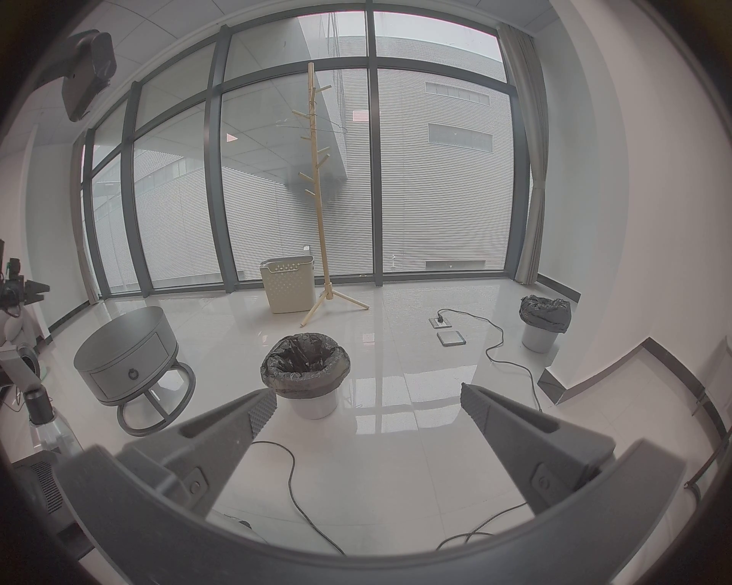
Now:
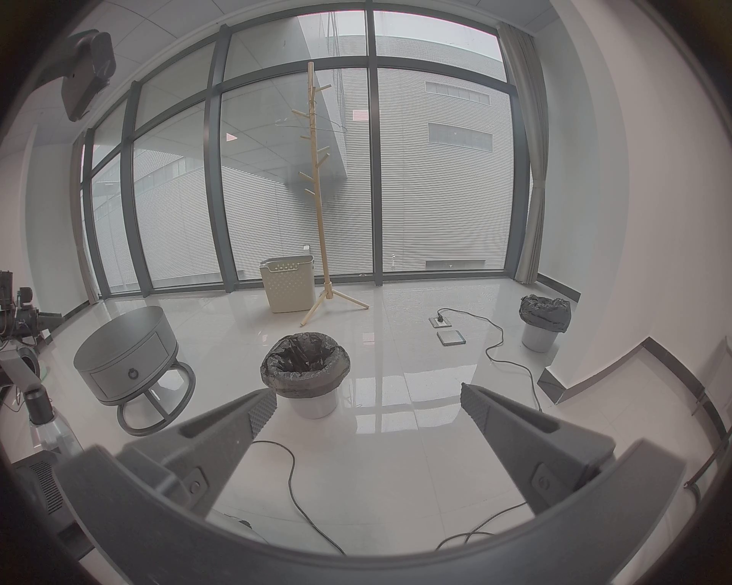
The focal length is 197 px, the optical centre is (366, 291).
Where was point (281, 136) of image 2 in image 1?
[282, 137]
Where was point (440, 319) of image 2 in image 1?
[440, 319]
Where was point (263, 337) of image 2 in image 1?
[263, 338]
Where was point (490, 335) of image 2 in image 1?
[491, 335]
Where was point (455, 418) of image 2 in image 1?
[456, 419]
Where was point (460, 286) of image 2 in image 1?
[460, 287]
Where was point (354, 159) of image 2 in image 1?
[354, 160]
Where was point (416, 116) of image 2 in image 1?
[417, 117]
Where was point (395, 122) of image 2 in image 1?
[396, 123]
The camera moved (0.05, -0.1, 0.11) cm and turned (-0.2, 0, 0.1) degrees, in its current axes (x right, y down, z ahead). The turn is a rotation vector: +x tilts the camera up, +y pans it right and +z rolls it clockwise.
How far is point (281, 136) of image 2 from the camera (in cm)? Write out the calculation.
In image 1: (282, 137)
Lens distortion: too large to triangulate
Depth by eye ≈ 136.2 cm
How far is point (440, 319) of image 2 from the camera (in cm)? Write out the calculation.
In image 1: (440, 319)
Lens distortion: small
Without the rotation = (440, 319) rotated by (0.2, 0, -0.1) degrees = (440, 318)
Parallax in y = 318 - 319 = -1 px, too small to triangulate
Depth by eye ≈ 118.9 cm
